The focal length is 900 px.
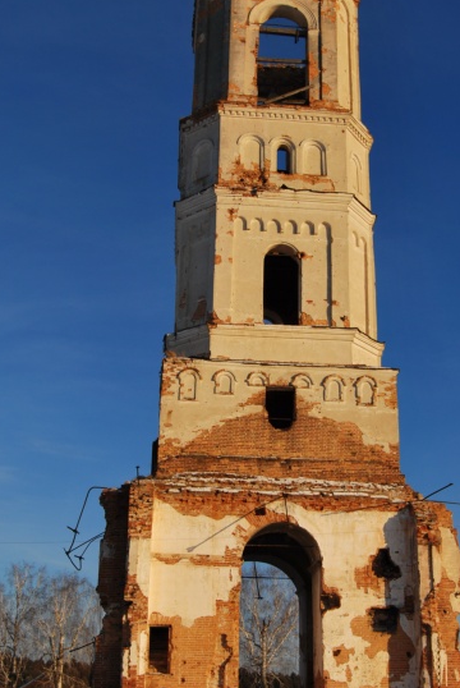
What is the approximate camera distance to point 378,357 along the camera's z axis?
1824 cm

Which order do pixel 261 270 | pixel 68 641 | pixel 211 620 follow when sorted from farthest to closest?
pixel 68 641 > pixel 261 270 > pixel 211 620

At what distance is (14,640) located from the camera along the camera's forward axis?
39145mm

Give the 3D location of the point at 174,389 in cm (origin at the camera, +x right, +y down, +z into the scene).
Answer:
(-103, 84, 1675)

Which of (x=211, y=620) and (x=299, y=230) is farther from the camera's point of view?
(x=299, y=230)

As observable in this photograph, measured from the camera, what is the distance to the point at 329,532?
15569mm

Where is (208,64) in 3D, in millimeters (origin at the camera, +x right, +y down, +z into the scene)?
(-473, -6330, 20756)

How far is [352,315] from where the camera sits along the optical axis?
17.8 metres

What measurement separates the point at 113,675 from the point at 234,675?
6.45 ft

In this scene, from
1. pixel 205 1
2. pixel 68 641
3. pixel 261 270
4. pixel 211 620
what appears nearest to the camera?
pixel 211 620

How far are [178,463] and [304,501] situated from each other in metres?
2.35

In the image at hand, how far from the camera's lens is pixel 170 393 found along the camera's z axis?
16.7 meters

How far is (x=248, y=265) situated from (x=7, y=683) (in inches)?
1102

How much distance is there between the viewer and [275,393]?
17272mm

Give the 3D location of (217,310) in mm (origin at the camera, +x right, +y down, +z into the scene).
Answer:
(-234, -654, 17552)

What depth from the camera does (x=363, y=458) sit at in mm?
16450

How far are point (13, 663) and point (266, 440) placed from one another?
88.0 ft

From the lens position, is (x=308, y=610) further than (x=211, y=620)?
Yes

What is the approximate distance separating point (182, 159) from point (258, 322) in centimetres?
469

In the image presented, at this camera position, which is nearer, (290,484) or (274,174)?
(290,484)

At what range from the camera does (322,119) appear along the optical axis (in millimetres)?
19490

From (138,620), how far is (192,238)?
7992 millimetres

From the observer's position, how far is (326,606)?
49.7 ft
